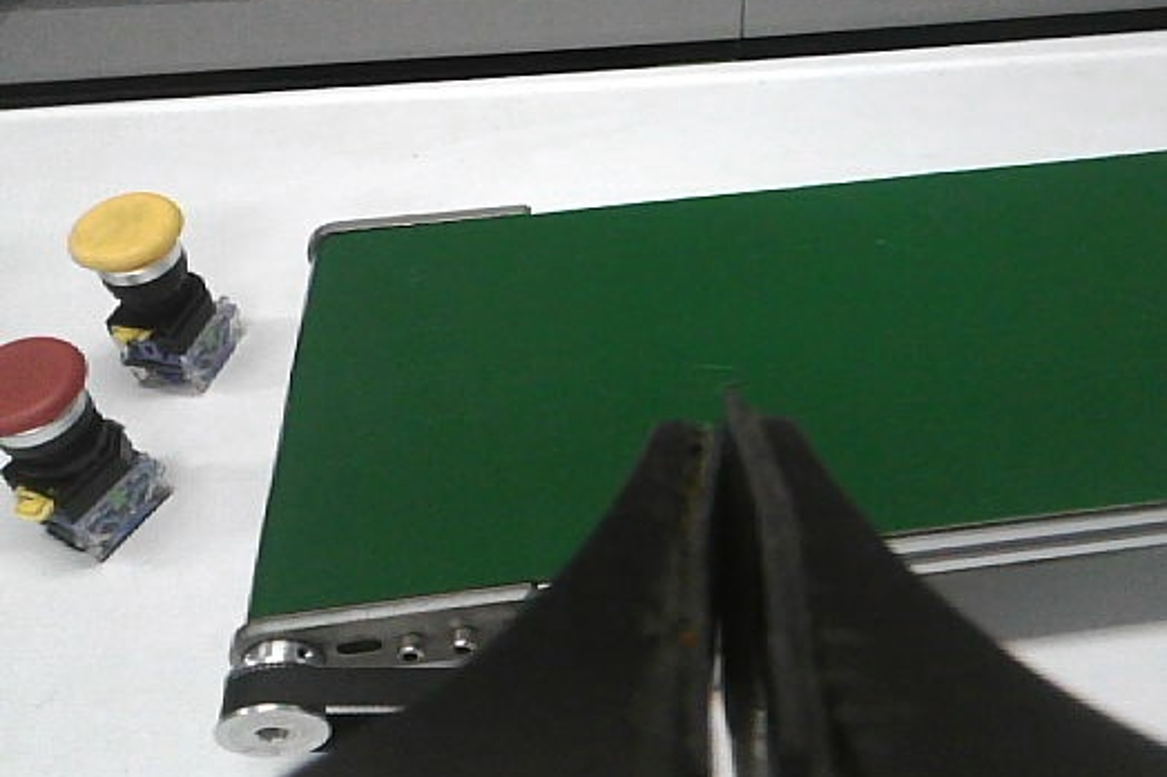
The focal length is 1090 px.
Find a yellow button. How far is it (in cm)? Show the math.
Location: (126, 233)
Opposite edges: (72, 232), (179, 232)
Size in pixels = 179 - 72 = 107 px
Actual size ≈ 3.6 cm
Distance = focal length * actual size / size in pixels = 1090 * 3.6 / 107 = 36.7 cm
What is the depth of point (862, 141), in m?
0.545
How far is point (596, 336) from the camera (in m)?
0.365
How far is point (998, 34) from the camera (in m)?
0.612
